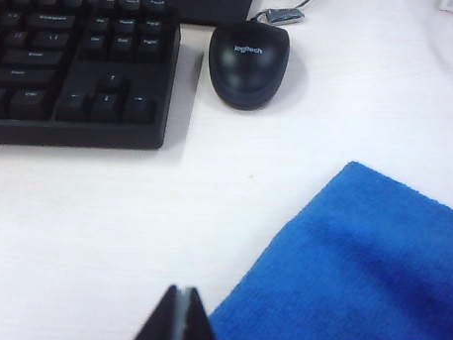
Determine whether the black mouse is within 40 centimetres of the end-effector fingertips.
A: No B: Yes
=> B
